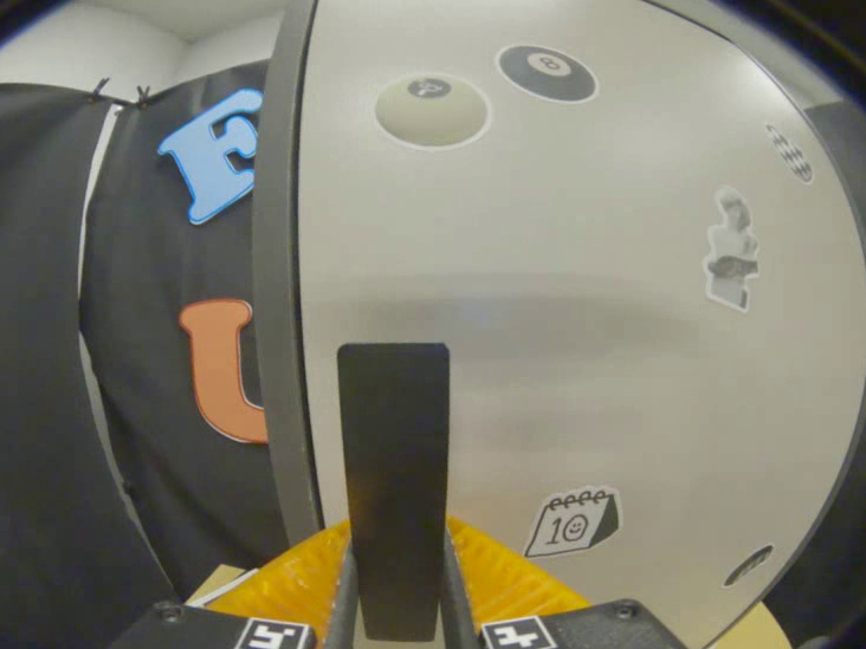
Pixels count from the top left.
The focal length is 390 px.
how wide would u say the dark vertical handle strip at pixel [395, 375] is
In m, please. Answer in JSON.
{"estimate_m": 0.030}
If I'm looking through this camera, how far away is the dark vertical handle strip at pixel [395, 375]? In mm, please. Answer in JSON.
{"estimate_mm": 105}
